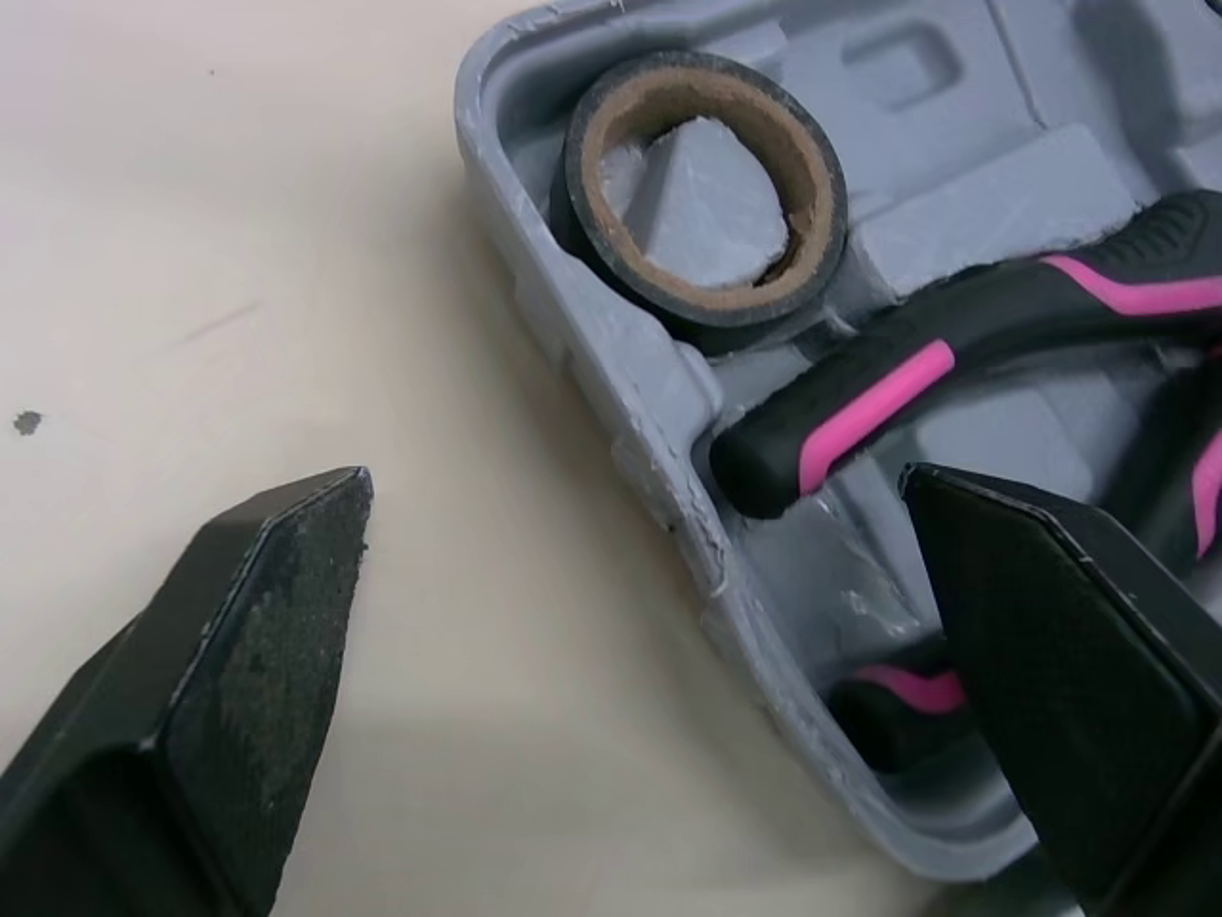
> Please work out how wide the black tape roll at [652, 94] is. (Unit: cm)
4.4 cm.
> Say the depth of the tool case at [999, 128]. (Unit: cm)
13.4 cm.
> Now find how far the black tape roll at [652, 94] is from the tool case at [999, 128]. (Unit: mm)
72 mm.
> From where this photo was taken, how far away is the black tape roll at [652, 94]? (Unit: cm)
10.4 cm.
